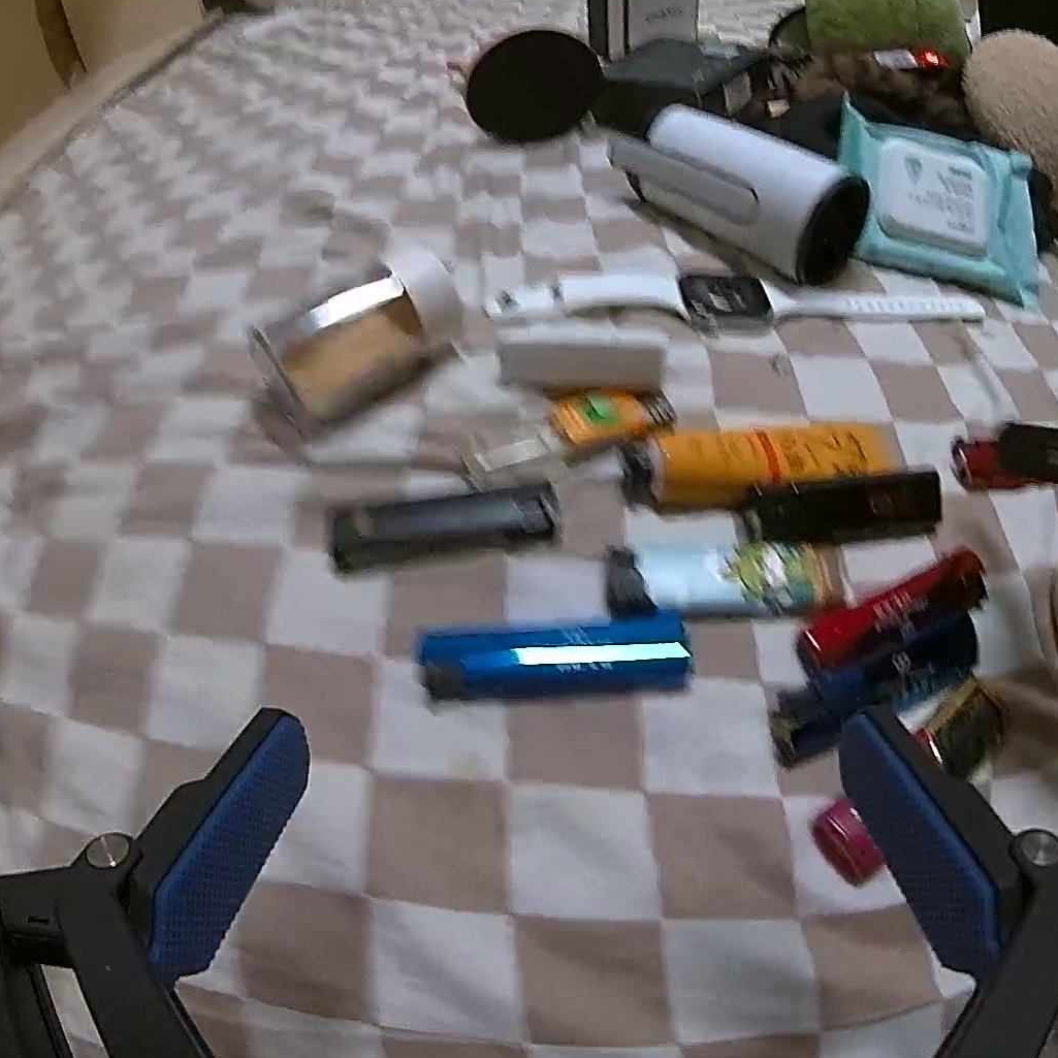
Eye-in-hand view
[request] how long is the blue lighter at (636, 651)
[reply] 8.0 cm.
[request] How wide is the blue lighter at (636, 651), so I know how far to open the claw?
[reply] About 2.1 cm, judging by the image.
